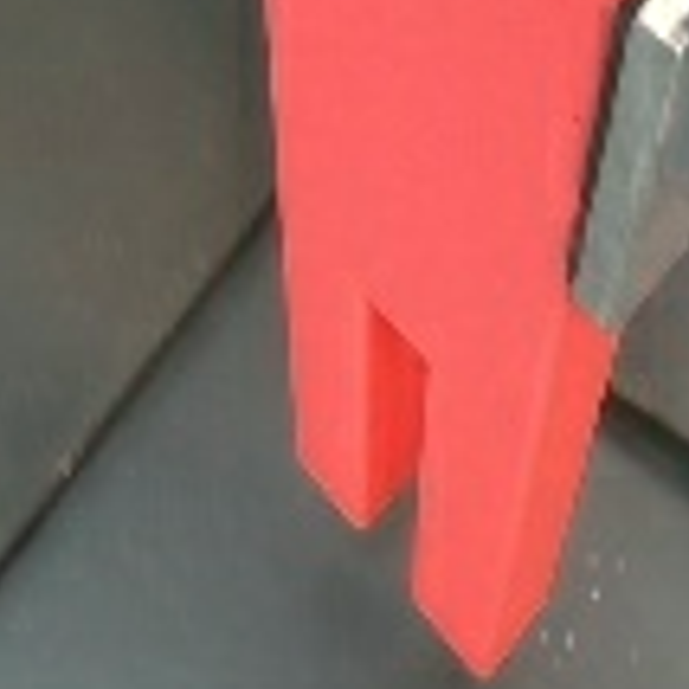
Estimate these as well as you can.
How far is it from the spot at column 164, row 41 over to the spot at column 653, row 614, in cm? 18.4 cm.
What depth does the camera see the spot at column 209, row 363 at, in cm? 30.4 cm.
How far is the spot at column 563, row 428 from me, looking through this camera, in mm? 182 mm.
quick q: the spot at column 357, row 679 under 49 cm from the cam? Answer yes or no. Yes.
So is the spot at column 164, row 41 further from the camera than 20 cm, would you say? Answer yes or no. Yes.
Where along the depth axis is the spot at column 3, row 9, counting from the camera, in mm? 266 mm.
